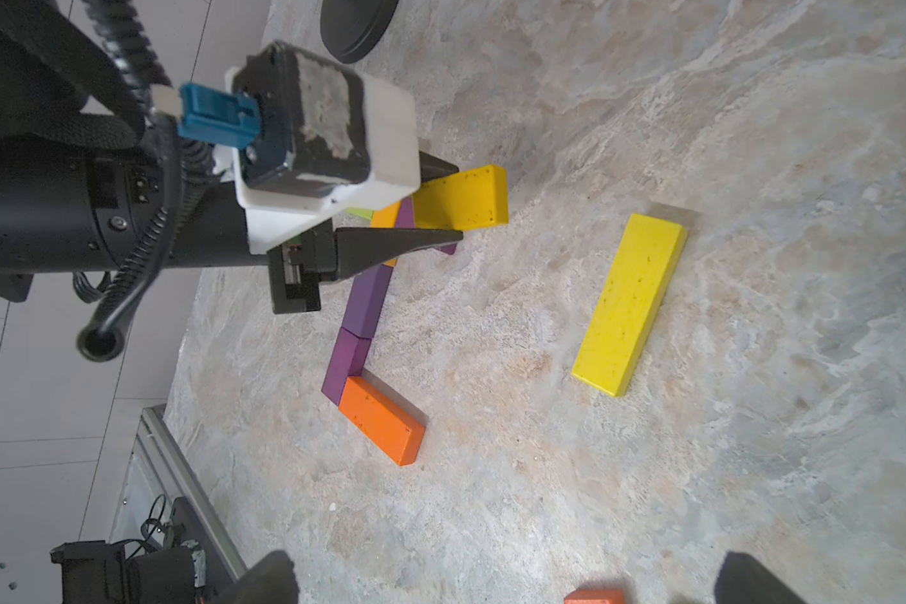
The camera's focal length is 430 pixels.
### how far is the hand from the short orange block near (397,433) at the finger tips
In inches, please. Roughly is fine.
From the fingertips, the distance to the short orange block near (397,433) comes to 10 in.

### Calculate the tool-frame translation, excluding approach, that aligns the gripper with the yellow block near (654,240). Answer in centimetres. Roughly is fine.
The alignment correction needed for the yellow block near (654,240) in the gripper frame is 8 cm to the right and 2 cm up.

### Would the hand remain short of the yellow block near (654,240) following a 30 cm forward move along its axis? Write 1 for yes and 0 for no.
0

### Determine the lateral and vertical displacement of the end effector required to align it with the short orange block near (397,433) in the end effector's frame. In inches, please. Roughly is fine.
In the gripper's own frame, pointing the fingers straight at the short orange block near (397,433) calls for a shift of 3 in to the left and 5 in down.

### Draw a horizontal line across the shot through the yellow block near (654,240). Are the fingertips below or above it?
The fingertips appear below the yellow block near (654,240) in the shot.

